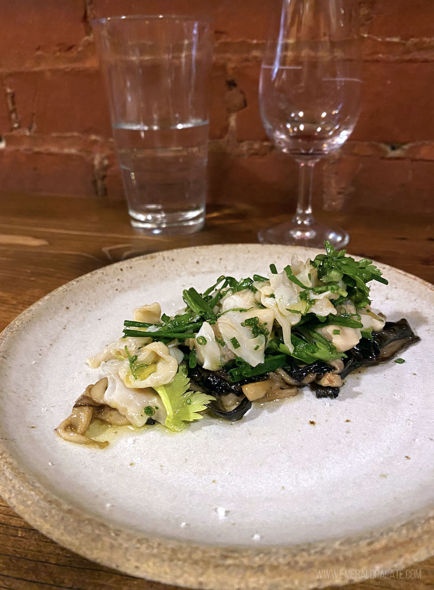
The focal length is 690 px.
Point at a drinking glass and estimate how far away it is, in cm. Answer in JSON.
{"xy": [159, 116], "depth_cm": 46.9}
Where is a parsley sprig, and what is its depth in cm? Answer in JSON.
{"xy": [348, 273], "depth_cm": 32.4}
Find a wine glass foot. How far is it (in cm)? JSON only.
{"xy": [304, 235], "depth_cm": 47.8}
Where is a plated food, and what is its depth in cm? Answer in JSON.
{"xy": [239, 348], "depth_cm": 31.1}
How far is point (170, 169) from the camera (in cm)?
48.2
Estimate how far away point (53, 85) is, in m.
0.565
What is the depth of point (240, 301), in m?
0.326
